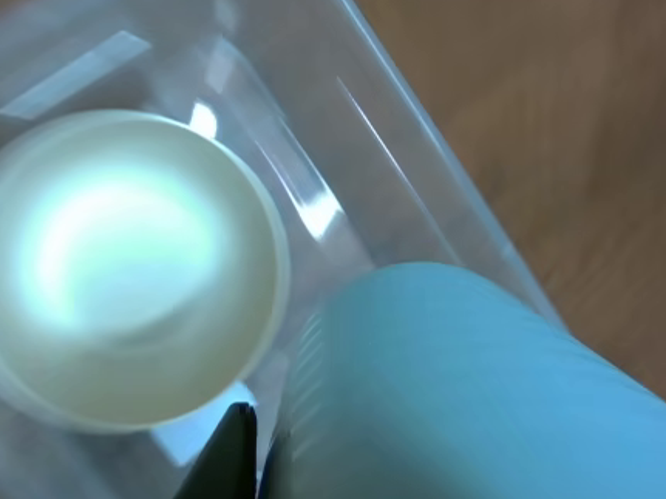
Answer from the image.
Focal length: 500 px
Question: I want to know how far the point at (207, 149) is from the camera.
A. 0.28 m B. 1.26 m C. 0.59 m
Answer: A

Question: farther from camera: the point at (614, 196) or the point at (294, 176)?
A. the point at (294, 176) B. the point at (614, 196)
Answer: B

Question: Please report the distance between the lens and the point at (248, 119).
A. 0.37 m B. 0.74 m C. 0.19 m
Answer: A

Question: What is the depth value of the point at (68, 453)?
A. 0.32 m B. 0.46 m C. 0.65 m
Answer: A

